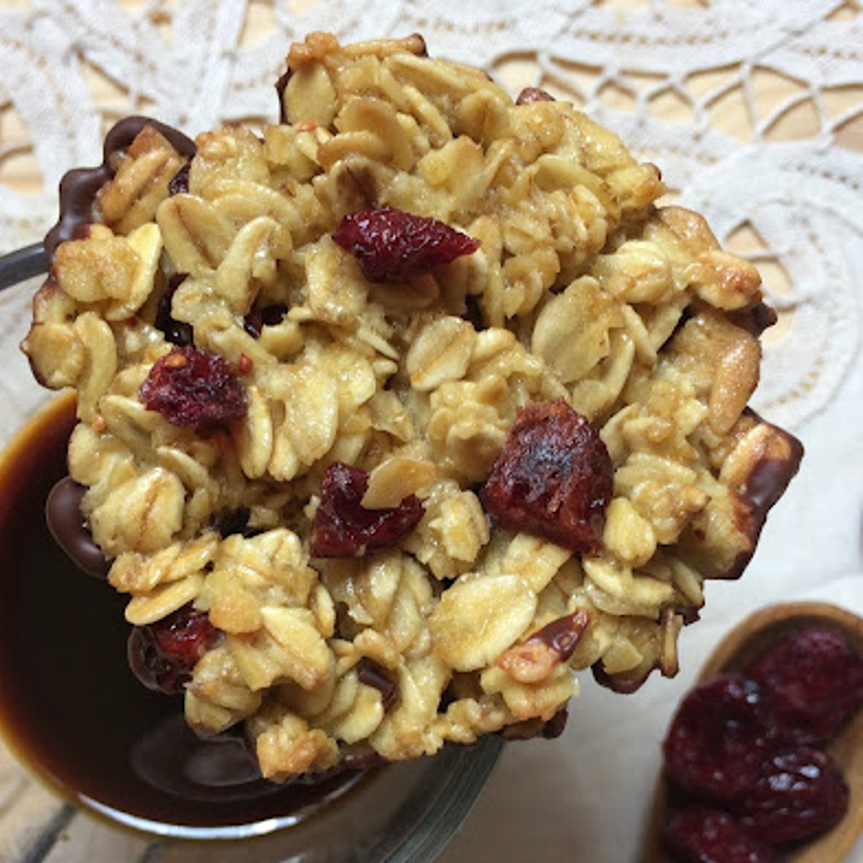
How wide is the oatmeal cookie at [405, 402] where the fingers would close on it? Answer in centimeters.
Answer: I'd estimate 6.5 cm.
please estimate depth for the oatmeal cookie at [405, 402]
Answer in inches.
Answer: I'd estimate 7.0 in.
